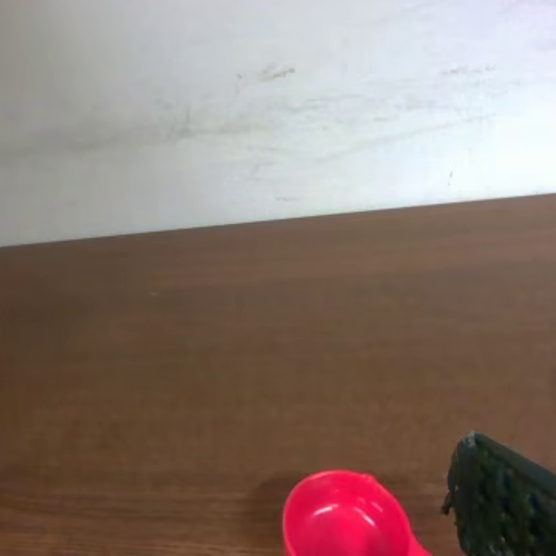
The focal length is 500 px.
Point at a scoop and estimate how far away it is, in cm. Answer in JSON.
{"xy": [345, 519], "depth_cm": 25.9}
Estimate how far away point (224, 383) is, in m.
0.38
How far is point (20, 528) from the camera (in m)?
0.29
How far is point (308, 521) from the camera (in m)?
0.26
